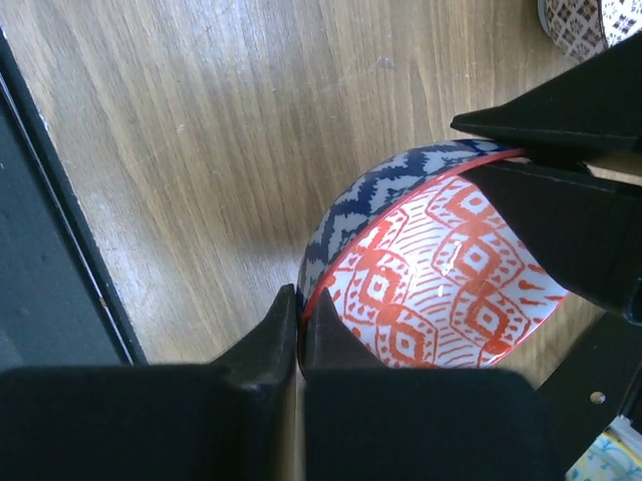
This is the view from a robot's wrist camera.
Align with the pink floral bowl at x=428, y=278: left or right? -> right
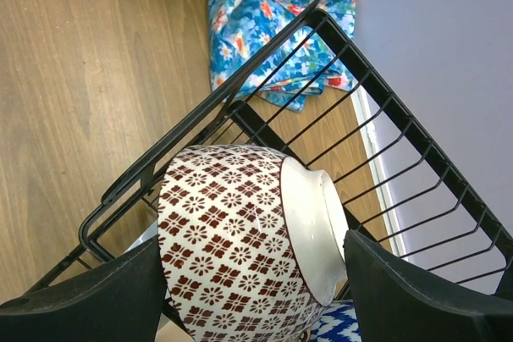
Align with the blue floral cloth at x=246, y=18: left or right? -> left
